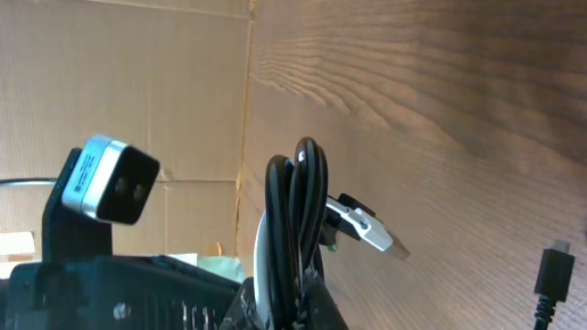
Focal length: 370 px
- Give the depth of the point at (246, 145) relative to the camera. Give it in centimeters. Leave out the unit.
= 86.9
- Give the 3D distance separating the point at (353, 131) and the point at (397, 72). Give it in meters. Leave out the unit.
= 0.086
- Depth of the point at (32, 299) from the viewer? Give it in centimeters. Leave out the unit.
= 14.3
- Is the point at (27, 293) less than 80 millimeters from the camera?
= no
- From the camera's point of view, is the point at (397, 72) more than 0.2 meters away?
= yes
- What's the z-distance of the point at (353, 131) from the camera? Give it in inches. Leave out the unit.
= 14.9
